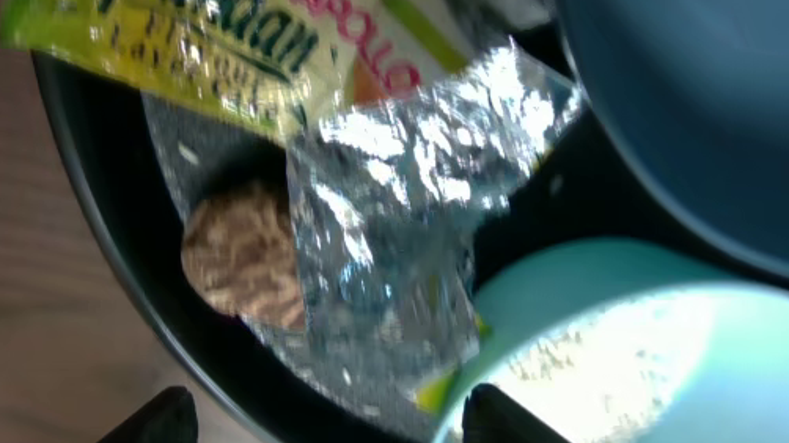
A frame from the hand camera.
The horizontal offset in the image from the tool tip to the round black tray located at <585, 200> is 7.7cm right.
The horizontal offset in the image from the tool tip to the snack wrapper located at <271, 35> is 1.2cm left.
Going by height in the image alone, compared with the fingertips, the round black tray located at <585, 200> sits higher.
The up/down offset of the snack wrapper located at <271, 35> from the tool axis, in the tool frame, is 6.2cm up.
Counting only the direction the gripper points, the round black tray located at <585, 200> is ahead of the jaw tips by 7.2cm.
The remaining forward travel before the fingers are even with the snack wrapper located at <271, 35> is 4.1cm.
